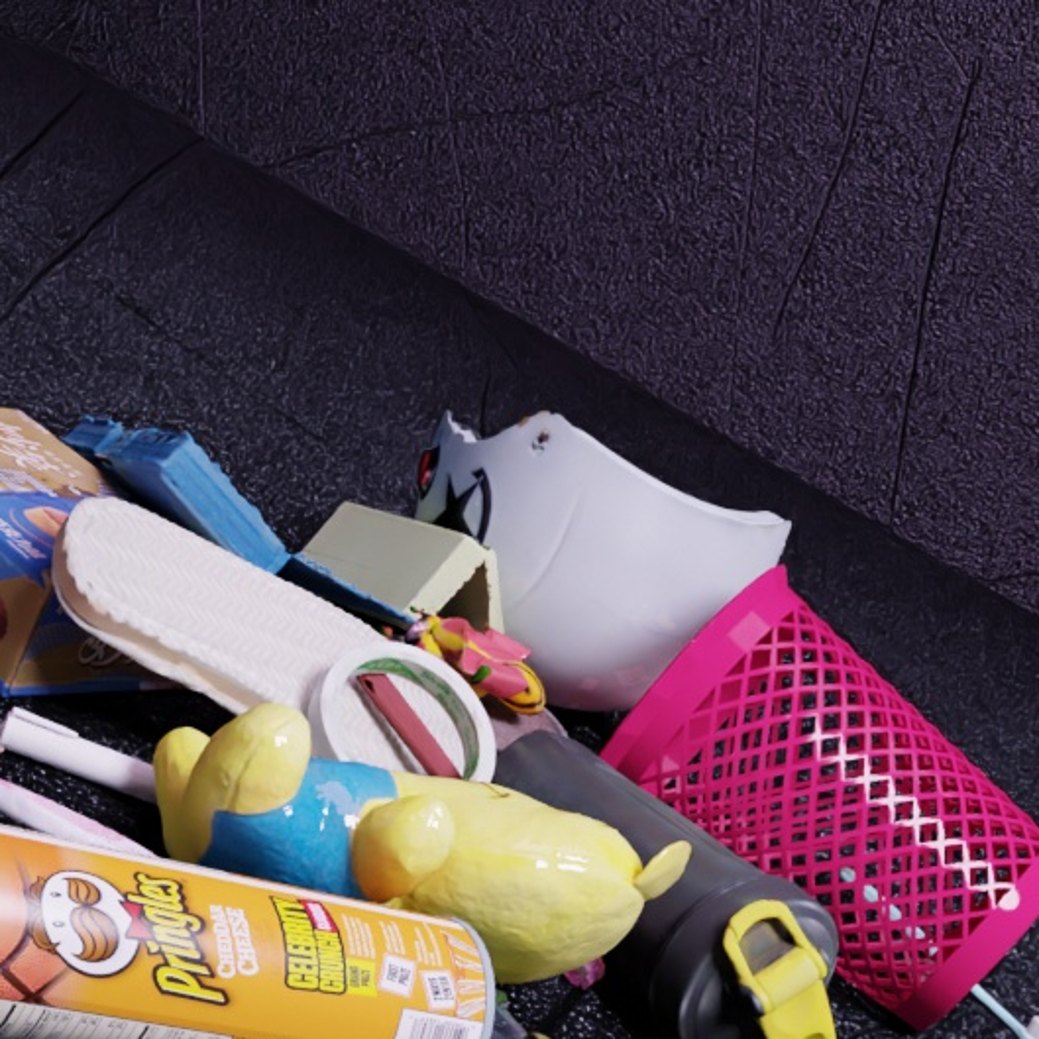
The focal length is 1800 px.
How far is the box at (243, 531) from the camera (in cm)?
105.6
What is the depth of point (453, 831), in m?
0.730
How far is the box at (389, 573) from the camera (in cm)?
114.2
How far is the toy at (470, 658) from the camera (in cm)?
101.4
